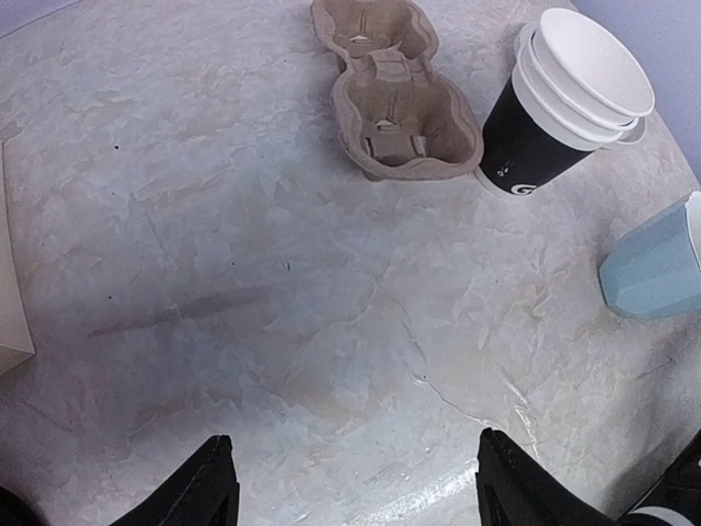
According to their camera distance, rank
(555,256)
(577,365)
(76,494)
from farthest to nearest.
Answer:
1. (555,256)
2. (577,365)
3. (76,494)

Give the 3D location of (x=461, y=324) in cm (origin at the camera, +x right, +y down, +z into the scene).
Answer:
(7.6, 4.2, 25.8)

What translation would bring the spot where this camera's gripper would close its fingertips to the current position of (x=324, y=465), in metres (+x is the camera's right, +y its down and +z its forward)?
(-0.018, 0.073, 0.122)

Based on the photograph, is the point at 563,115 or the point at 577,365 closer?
the point at 563,115

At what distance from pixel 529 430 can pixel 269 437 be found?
0.180 m

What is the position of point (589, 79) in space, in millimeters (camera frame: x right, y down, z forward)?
(129, -100, 166)

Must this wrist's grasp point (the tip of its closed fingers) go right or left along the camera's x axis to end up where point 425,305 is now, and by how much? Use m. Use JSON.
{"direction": "right", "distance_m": 0.049}

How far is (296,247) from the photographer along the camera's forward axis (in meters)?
0.257

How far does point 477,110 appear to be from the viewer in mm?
326

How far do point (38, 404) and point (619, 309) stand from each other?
45.3cm

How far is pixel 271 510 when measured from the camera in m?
0.201

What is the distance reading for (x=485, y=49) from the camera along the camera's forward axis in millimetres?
362

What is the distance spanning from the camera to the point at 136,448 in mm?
199

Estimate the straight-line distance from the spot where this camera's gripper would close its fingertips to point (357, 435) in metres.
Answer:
0.142

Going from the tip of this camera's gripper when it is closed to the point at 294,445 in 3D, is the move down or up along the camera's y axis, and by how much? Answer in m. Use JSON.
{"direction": "down", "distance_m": 0.060}

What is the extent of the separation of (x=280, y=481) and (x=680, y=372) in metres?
0.380

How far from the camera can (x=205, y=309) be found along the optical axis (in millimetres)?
234

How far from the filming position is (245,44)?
1.017ft

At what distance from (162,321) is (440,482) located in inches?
8.22

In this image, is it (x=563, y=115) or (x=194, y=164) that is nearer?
(x=563, y=115)

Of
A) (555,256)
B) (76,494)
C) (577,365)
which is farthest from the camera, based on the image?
(555,256)

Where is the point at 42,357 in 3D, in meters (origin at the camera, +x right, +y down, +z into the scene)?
(-0.214, 0.065, 0.203)

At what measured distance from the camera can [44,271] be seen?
0.221 m

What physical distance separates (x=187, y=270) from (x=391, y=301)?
0.137 metres

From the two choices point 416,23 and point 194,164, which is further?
point 416,23

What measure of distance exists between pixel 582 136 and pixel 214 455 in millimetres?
234

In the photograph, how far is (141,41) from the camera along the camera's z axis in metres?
0.298
